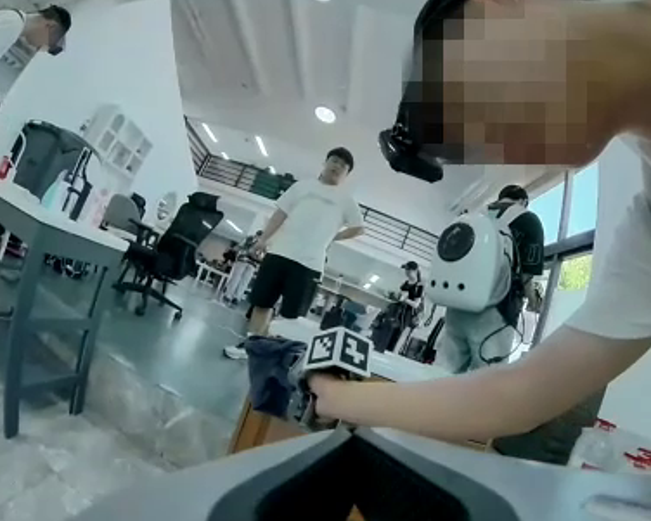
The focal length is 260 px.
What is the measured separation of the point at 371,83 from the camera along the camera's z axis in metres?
5.941

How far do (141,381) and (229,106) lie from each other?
28.509 ft

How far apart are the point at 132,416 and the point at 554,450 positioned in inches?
99.41

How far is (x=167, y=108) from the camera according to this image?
144.93 inches

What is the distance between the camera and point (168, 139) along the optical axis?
4075mm

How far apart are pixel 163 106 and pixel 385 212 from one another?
18.736ft

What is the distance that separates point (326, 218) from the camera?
1901 millimetres

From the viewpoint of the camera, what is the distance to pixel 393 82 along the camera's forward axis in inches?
220.10

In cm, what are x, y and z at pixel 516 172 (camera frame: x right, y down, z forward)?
(385.6, -194.6, 455.2)

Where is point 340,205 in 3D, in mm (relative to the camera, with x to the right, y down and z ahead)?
(107, -416, 1947)

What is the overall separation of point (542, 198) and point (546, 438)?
4.640 meters

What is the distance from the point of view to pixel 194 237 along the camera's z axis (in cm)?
215.6

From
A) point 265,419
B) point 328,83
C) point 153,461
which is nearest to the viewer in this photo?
point 265,419

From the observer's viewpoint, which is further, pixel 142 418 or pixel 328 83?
pixel 328 83

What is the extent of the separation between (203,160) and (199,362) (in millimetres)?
7741

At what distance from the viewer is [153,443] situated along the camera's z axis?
82.3 centimetres

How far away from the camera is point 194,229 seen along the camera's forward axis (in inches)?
87.26

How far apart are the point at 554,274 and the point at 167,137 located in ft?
21.396

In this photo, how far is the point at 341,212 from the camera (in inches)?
76.91

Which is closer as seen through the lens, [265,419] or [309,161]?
[265,419]

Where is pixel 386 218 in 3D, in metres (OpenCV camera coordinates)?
(1.687, -1.177, 7.136)

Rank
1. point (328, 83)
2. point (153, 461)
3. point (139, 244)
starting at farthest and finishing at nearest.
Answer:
point (328, 83)
point (139, 244)
point (153, 461)

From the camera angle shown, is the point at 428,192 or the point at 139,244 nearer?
the point at 139,244
